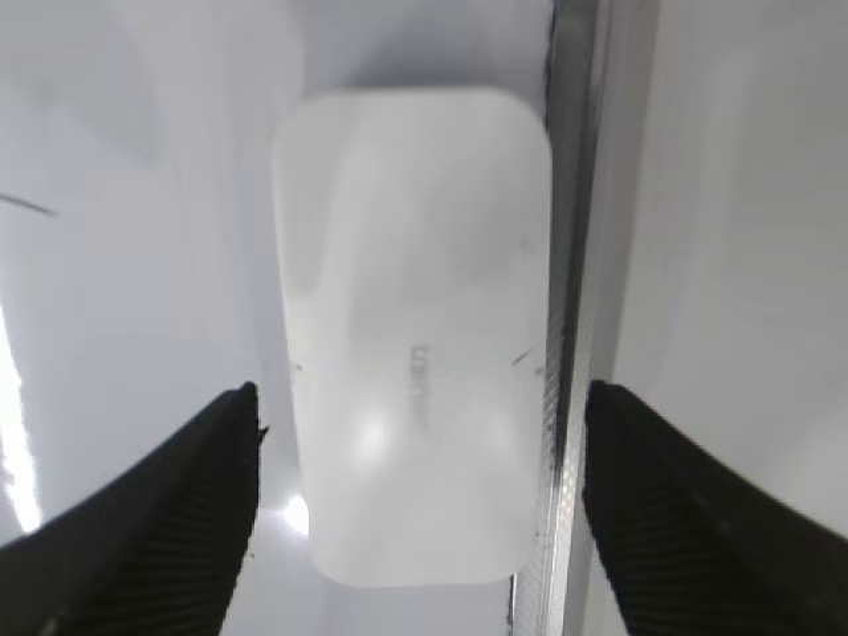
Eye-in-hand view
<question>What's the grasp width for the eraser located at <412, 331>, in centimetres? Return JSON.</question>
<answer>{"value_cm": 5.8}</answer>
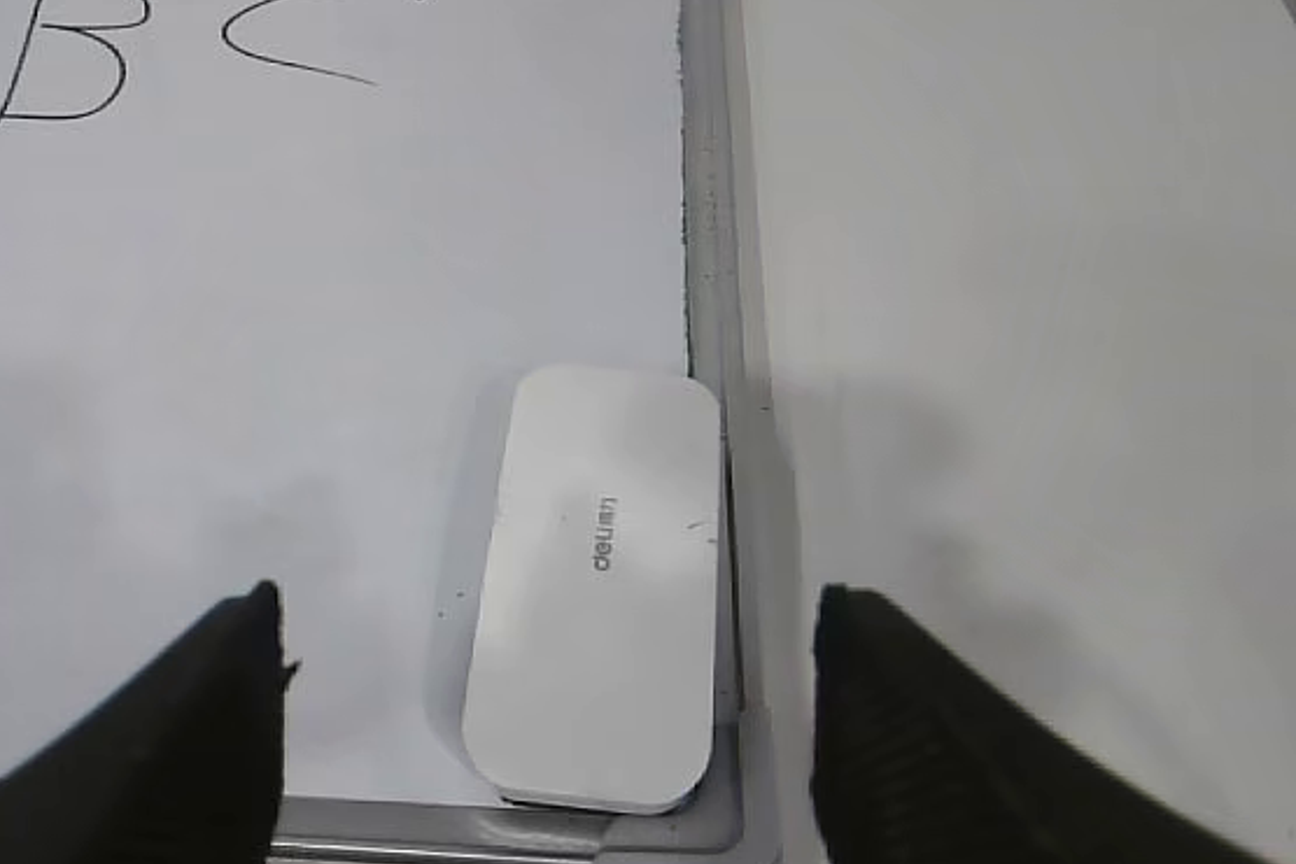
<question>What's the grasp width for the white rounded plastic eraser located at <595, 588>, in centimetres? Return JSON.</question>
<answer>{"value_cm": 6.0}</answer>
